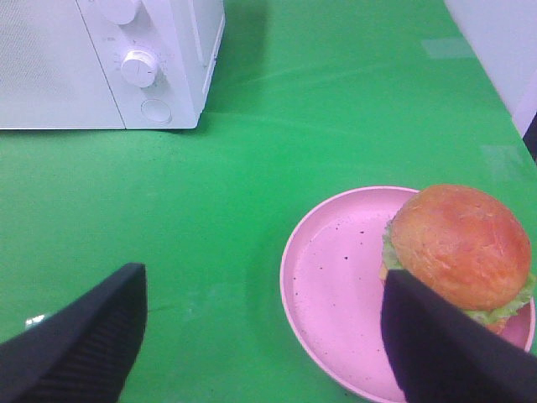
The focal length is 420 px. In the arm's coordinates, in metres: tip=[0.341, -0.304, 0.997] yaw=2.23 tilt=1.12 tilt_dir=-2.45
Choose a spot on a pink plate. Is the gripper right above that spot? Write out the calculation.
Pink plate: at (336, 285)
Spot straight below the gripper: below the image
Error right in the image: about 0.054 m
Error up in the image: about 0.137 m
Image right, in the arm's axes = (cos(yaw), sin(yaw)) = (cos(2.23), sin(2.23)) = (-0.612, 0.790)
Image up, in the arm's axes = (-sin(yaw), cos(yaw)) = (-0.790, -0.612)
Move = error right * image right + error up * image up = 0.054 * (-0.612, 0.790) + 0.137 * (-0.790, -0.612) = (-0.141, -0.041) m
New position = tip + move = (0.341, -0.304) + (-0.141, -0.041) = (0.200, -0.345) m
Length of the move = sqrt((-0.141)^2 + (-0.041)^2) = 0.147 m
Lined up (within 0.02 m)? 0.147 >= 0.02, so no
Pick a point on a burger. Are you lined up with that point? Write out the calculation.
Burger: at (460, 248)
Spot straight below the gripper: below the image
Error right in the image: about 0.135 m
Error up in the image: about 0.118 m
Image right, in the arm's axes = (cos(yaw), sin(yaw)) = (cos(2.23), sin(2.23)) = (-0.612, 0.790)
Image up, in the arm's axes = (-sin(yaw), cos(yaw)) = (-0.790, -0.612)
Move = error right * image right + error up * image up = 0.135 * (-0.612, 0.790) + 0.118 * (-0.790, -0.612) = (-0.176, 0.034) m
New position = tip + move = (0.341, -0.304) + (-0.176, 0.034) = (0.165, -0.270) m
Length of the move = sqrt((-0.176)^2 + 0.034^2) = 0.179 m
Lined up (within 0.02 m)? 0.179 >= 0.02, so no
